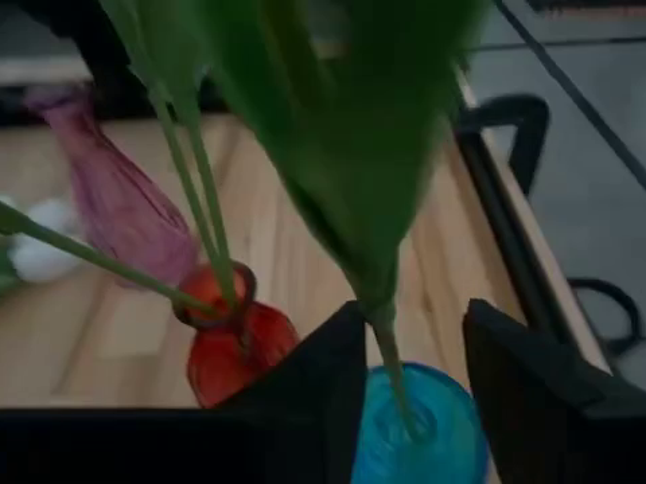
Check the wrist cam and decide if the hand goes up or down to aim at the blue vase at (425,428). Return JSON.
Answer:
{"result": "down"}
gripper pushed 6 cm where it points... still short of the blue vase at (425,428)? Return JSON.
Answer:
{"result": false}
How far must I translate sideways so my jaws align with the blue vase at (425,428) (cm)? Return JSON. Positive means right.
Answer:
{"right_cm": 0.8}
